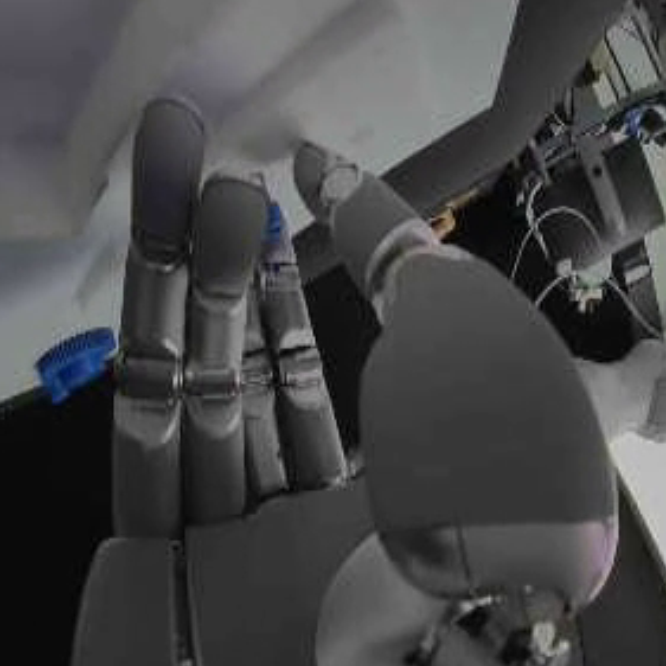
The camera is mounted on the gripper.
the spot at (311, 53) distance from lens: 0.077 m
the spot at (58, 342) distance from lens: 0.173 m
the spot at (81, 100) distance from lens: 0.050 m
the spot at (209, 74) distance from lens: 0.066 m
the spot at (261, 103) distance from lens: 0.087 m
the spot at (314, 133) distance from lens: 0.119 m
